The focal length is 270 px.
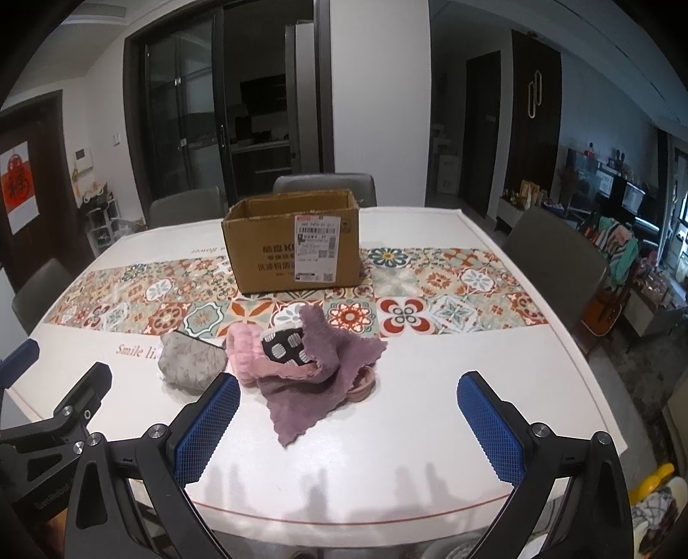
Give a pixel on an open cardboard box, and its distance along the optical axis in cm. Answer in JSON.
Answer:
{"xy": [297, 241], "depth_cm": 42.3}

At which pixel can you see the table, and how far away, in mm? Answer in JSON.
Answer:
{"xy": [387, 439], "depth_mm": 266}

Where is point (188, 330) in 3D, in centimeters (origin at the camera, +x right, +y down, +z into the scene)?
(-28.0, 6.1, 40.5)

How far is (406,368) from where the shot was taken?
345 millimetres

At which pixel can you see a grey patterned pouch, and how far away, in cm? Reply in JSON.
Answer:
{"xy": [191, 359], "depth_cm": 31.5}

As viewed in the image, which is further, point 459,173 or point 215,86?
point 459,173

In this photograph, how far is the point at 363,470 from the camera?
0.237 metres

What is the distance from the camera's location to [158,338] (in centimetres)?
38.9

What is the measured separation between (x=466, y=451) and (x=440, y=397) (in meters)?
0.081

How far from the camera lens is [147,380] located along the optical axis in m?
0.314

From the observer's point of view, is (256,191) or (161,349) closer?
(161,349)

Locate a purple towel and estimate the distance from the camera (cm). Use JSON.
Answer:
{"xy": [327, 379], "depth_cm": 30.5}

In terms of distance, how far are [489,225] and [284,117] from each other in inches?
116.61

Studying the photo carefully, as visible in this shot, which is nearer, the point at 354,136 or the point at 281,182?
the point at 281,182

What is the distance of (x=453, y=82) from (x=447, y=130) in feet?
2.459

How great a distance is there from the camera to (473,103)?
2.434 meters

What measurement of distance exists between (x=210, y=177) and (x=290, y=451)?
1914 millimetres

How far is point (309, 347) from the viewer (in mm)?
303

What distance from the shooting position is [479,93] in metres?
2.215

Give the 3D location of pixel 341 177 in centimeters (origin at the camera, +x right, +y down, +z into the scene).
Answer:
(-2.2, -40.3, 83.9)

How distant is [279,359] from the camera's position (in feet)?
1.001
